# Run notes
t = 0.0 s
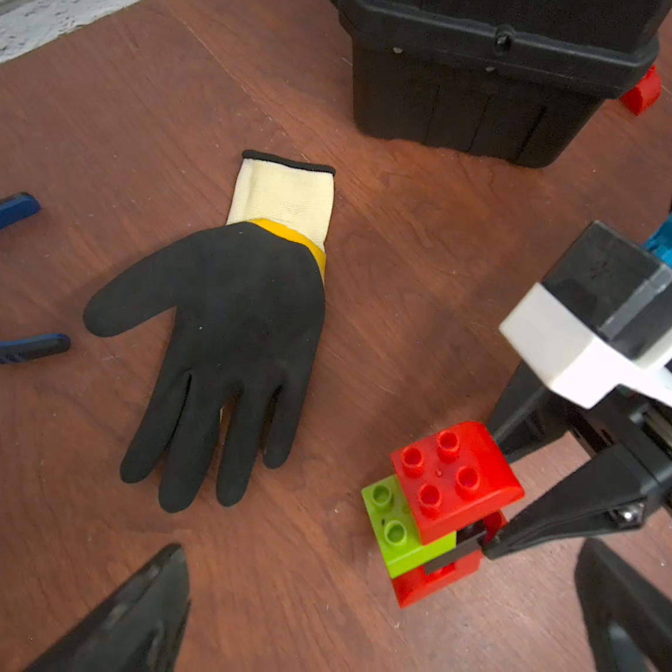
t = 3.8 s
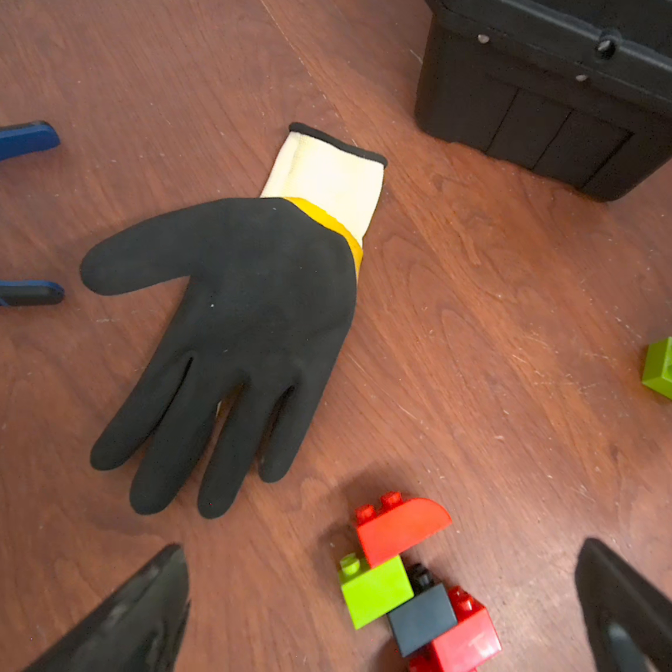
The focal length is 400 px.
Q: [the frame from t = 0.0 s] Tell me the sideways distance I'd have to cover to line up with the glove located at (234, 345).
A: The lateral shift required before the jaws line up with the glove located at (234, 345) is 10.3 centimeters to the left.
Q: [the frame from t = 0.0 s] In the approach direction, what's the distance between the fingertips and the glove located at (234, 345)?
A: In the gripper's forward direction, the gap from the tips to the glove located at (234, 345) measures 17.3 centimeters.
